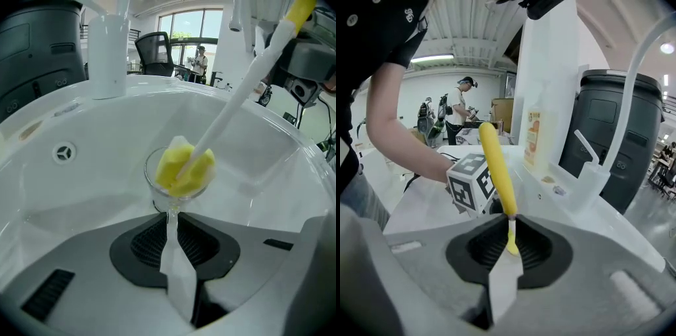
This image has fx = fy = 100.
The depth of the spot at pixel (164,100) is 164 mm.
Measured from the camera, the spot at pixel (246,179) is 216 mm away.
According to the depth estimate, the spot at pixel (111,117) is 112 mm from the camera.
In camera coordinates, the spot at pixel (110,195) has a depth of 158 mm.
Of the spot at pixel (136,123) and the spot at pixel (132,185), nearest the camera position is the spot at pixel (136,123).
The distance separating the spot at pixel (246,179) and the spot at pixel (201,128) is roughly 179 mm.
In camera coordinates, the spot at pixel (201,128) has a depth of 241 mm.
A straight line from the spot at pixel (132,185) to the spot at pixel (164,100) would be 176 mm long.
